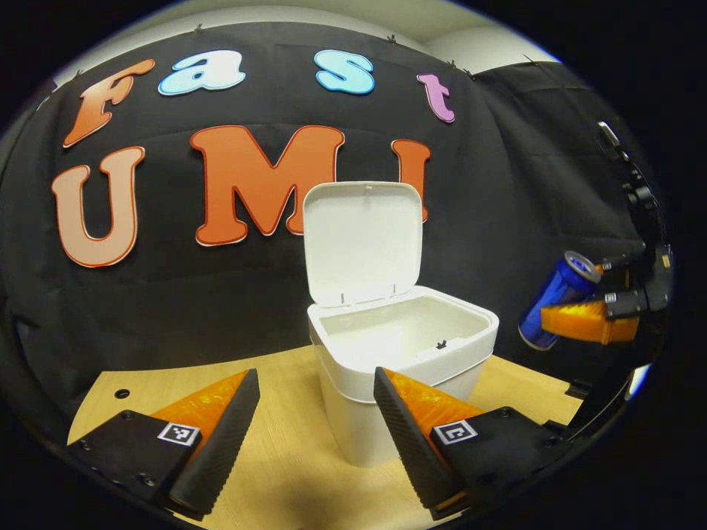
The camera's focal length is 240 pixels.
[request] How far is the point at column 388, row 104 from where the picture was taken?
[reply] 57.5 centimetres
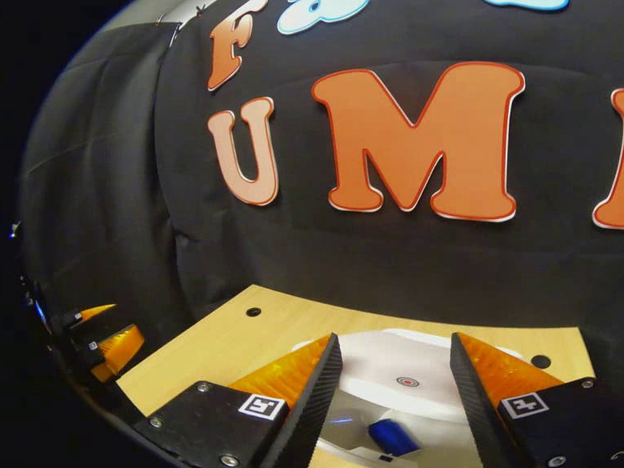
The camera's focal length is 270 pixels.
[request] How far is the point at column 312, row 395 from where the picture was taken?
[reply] 8.8 centimetres
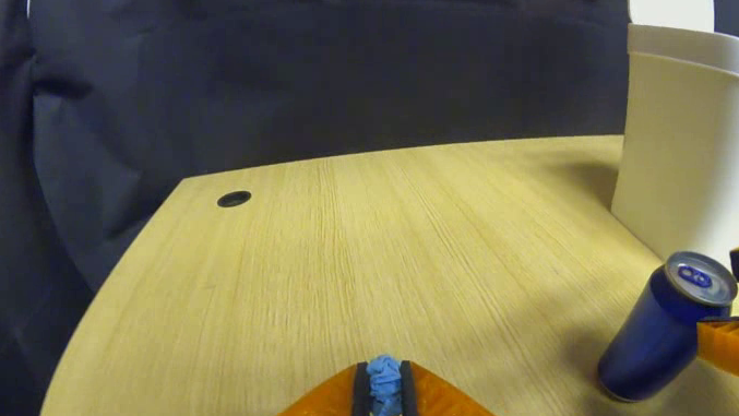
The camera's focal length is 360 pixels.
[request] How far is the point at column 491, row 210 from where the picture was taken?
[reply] 44.1 centimetres
